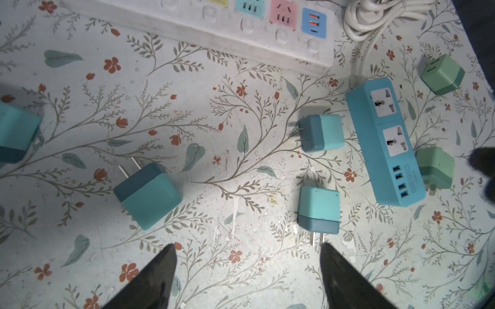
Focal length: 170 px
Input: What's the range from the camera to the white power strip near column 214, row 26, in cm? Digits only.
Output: 18.8
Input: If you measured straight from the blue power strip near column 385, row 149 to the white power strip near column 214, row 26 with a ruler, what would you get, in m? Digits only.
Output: 0.248
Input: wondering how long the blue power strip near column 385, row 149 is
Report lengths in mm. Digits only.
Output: 156
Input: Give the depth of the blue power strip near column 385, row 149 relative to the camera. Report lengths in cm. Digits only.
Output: 22.1
